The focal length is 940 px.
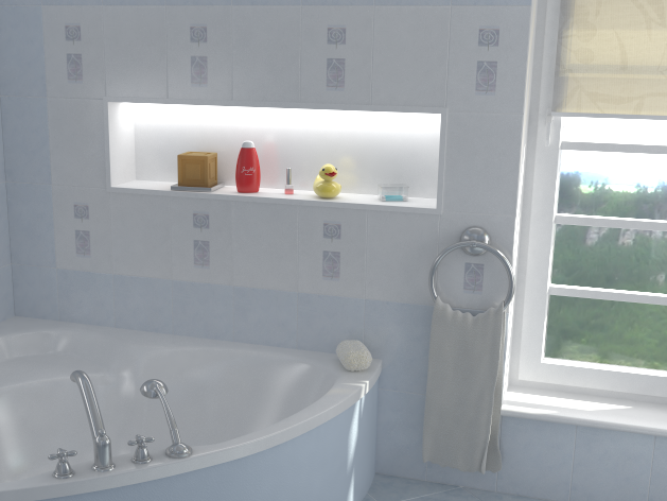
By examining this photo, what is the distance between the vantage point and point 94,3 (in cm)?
342

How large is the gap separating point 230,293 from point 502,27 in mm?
1344

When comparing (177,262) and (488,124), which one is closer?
(488,124)

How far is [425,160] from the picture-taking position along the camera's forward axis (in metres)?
3.39

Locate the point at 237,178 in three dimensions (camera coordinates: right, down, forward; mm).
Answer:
(-355, -262, 3456)

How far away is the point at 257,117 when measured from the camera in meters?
3.54

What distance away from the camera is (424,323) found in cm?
331

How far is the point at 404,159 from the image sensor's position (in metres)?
3.41

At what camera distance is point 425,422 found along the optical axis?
10.9ft

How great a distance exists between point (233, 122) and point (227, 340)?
0.82 m

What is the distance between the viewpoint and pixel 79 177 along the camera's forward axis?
3.59 meters

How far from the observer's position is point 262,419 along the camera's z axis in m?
3.38

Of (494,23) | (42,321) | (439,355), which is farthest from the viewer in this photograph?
(42,321)

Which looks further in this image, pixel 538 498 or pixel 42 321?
pixel 42 321

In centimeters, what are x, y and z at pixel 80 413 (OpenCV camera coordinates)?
(-92, 59, 337)

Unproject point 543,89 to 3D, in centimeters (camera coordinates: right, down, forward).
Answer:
(71, -54, 323)

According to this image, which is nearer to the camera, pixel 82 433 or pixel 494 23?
pixel 494 23

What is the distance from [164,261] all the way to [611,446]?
1737mm

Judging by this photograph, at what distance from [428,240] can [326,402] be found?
69cm

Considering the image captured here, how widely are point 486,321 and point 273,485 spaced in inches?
36.7

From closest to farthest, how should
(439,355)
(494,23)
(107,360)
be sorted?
(494,23)
(439,355)
(107,360)

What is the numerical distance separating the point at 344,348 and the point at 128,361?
82 cm

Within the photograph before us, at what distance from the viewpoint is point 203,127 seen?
3.61 metres
